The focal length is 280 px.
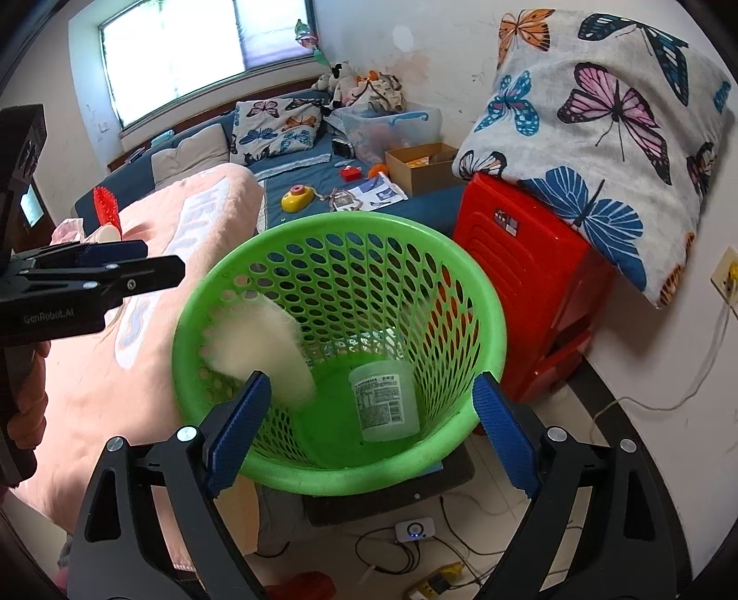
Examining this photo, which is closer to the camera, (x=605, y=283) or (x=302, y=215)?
(x=605, y=283)

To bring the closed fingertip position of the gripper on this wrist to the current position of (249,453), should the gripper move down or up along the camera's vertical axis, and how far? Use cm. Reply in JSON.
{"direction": "down", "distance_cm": 5.6}

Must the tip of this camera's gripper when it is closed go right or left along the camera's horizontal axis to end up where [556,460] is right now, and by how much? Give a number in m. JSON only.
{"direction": "right", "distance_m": 0.049}

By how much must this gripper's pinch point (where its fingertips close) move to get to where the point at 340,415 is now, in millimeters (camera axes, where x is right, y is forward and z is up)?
(-46, 253, -133)

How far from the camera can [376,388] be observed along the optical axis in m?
0.338

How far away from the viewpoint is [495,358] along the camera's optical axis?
0.171 m

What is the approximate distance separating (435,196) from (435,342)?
27.97 inches

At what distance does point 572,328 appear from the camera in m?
0.491

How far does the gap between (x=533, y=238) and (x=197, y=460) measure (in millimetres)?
452

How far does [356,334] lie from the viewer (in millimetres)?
413

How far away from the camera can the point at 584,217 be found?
0.994ft

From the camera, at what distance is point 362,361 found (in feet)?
1.416

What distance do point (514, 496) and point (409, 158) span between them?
1.202 meters

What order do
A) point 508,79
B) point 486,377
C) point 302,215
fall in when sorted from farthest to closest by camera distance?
point 302,215 > point 508,79 > point 486,377

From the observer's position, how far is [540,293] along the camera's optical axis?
389mm

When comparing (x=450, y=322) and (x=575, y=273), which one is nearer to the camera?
(x=450, y=322)

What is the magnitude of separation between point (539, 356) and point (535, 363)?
0.023 meters

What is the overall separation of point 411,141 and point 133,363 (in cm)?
112.7

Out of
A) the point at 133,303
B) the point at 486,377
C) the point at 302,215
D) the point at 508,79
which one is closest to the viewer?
the point at 486,377

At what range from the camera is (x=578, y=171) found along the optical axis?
305mm

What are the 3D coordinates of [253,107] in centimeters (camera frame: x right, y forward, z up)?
(-76.6, 142.7, 123.7)

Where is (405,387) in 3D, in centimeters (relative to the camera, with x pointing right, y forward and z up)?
(4.2, 33.9, -11.1)

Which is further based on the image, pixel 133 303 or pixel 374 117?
pixel 374 117

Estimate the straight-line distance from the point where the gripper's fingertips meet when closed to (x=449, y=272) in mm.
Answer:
158

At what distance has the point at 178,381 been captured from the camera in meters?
0.169

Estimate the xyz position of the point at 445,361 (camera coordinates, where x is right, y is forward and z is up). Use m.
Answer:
(0.079, 0.293, -0.068)

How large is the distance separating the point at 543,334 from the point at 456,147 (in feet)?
2.705
